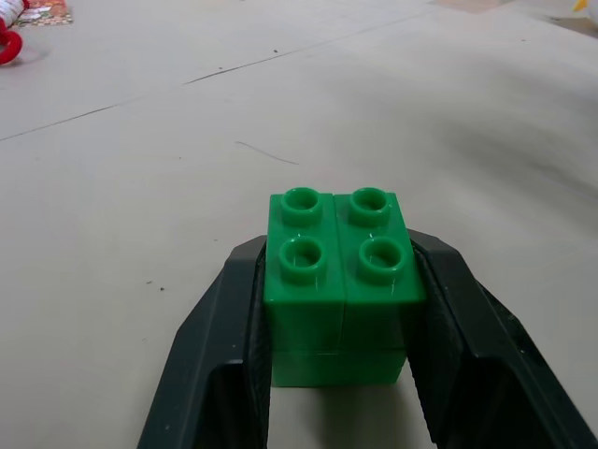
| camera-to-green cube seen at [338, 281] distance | 72 mm |
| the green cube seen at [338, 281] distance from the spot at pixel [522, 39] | 347 mm |
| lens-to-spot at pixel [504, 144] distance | 182 mm |
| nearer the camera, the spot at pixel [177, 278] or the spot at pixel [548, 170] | the spot at pixel [177, 278] |
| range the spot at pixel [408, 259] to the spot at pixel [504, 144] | 140 mm |
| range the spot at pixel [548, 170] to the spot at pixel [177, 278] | 167 mm |
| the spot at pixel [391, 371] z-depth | 86 mm |
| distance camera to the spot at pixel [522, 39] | 312 mm |
